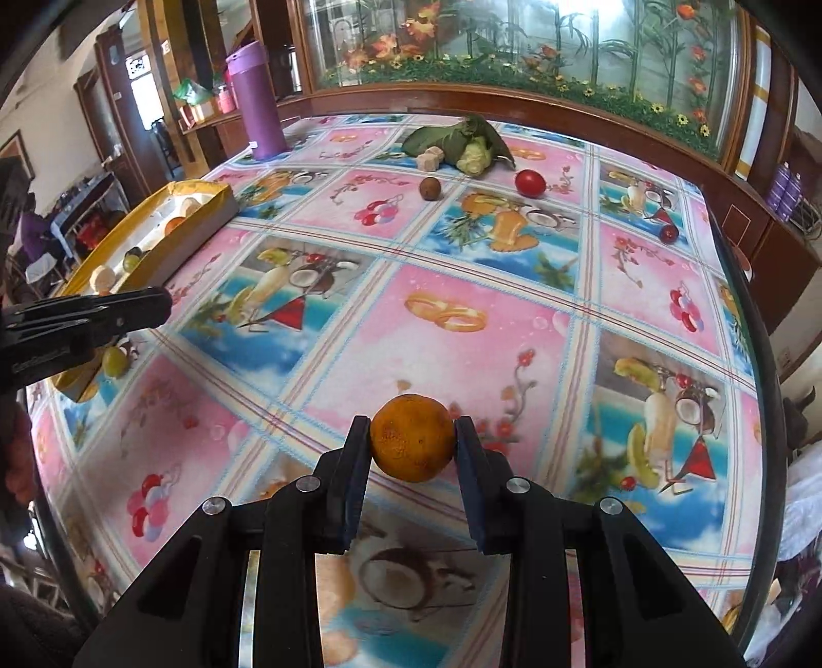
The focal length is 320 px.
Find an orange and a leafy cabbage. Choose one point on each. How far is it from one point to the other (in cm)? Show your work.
Orange: pixel (412, 445), depth ≈ 10.2 cm
Leafy cabbage: pixel (475, 149), depth ≈ 29.1 cm
Offset across the image ≈ 25.4 cm
Depth offset = 29.1 − 10.2 = 18.9 cm
Distance = √(offset across the image² + depth offset²) = √(25.4² + 18.9²) = 31.7 cm
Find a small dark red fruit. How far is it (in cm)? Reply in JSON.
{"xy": [669, 234], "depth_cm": 23.1}
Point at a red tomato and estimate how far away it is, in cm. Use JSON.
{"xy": [530, 183], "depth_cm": 26.8}
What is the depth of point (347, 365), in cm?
18.1
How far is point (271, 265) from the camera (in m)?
0.24
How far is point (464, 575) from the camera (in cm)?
11.0
